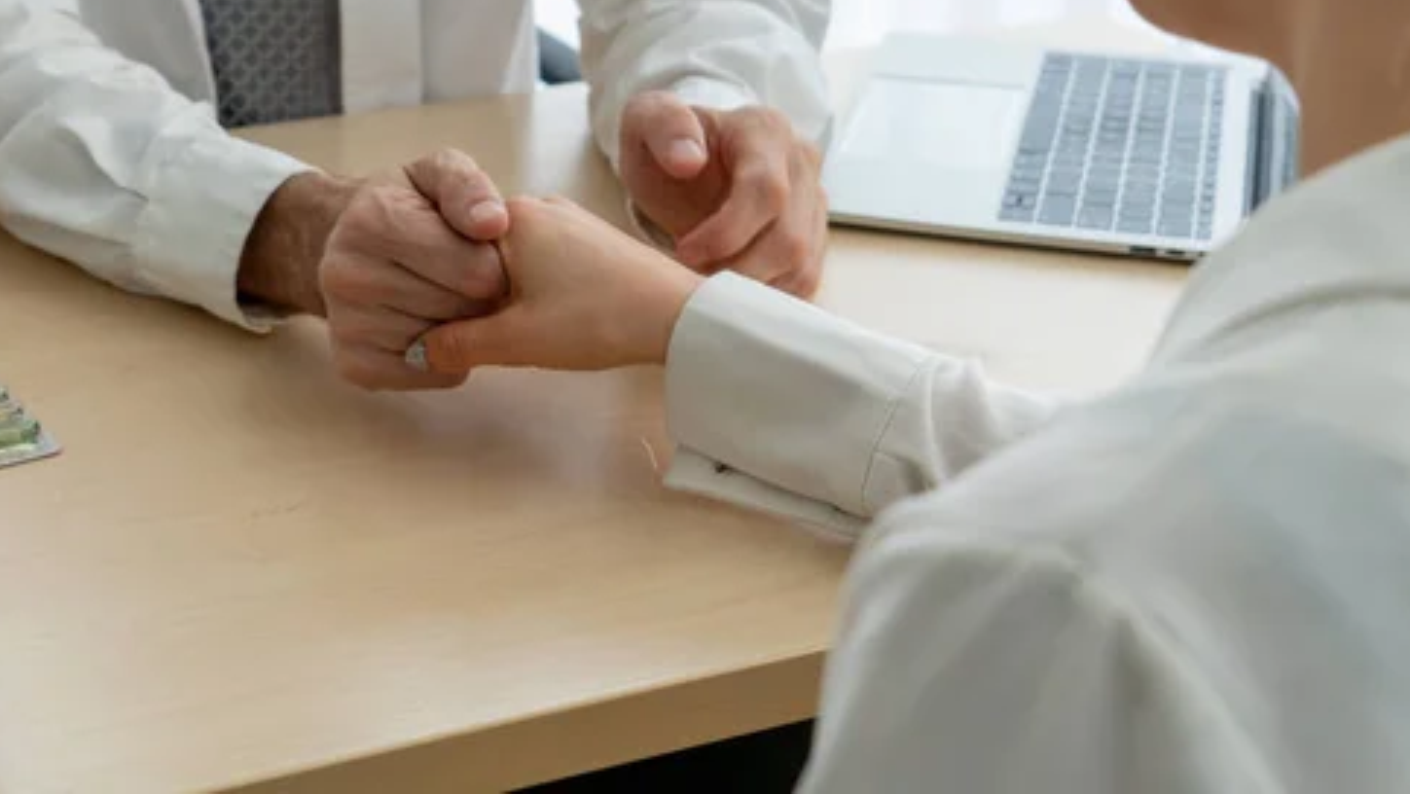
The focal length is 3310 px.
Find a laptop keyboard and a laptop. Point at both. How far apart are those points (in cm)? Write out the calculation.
Laptop keyboard: pixel (1119, 147), depth ≈ 171.0 cm
Laptop: pixel (1064, 147), depth ≈ 170.8 cm
Difference in the image plane ≈ 2.9 cm
Depth difference = 171.0 - 170.8 = 0.2 cm
Total distance = √(difference in the image plane² + depth difference²) = √(2.9² + 0.2²) = 2.9 cm
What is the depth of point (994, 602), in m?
0.887
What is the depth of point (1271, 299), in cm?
90.7
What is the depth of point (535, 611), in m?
1.261
